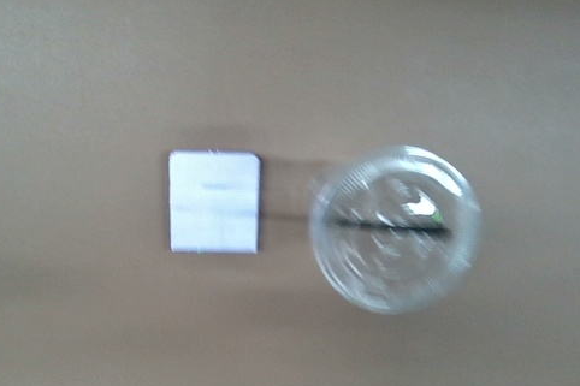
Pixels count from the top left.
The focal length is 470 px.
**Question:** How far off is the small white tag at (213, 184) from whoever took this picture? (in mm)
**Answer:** 390

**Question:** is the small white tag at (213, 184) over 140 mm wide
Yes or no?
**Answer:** No

